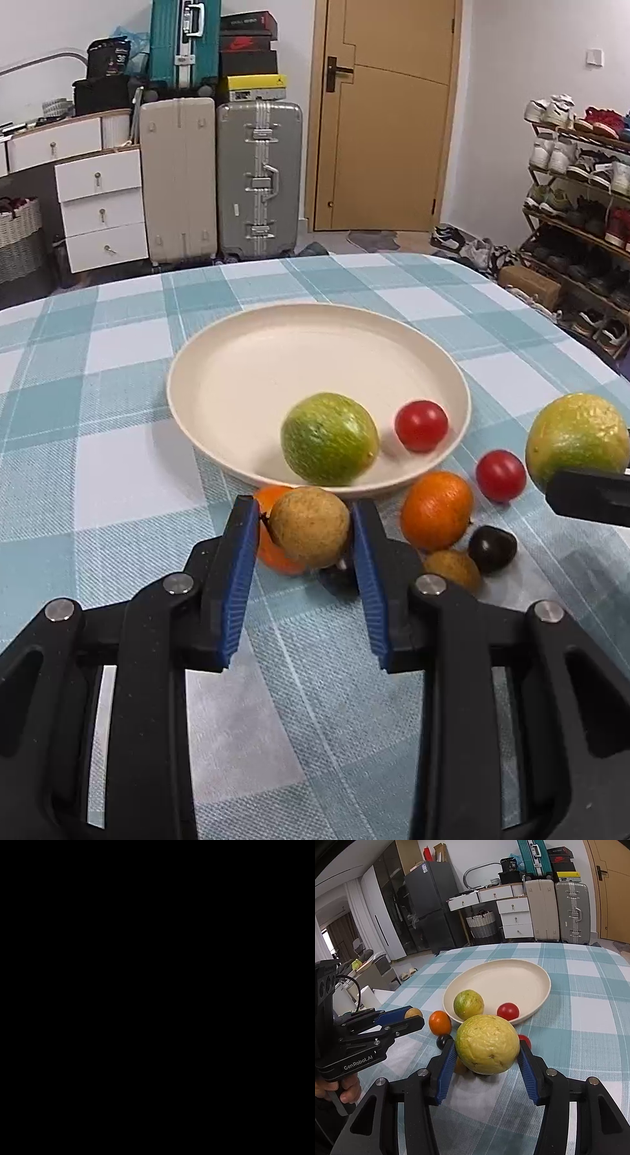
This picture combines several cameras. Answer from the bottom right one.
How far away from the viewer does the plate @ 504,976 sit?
It's about 0.318 m away.

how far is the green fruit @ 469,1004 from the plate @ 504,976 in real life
My estimate is 0.143 m.

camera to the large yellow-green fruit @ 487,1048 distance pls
It's 0.090 m away.

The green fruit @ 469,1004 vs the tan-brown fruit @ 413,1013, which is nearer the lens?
That's the tan-brown fruit.

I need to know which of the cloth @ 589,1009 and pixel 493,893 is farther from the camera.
Pixel 493,893 is deeper.

